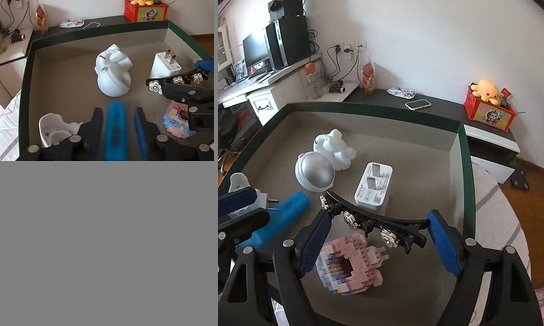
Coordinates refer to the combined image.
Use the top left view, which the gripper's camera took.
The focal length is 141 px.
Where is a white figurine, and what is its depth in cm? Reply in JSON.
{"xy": [113, 73], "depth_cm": 17.5}
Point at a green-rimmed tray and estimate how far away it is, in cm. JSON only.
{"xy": [25, 73], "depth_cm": 15.6}
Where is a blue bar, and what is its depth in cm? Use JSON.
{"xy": [116, 142], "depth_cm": 13.3}
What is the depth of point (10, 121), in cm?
16.0
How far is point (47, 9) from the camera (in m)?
0.915
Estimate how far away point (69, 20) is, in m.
1.056
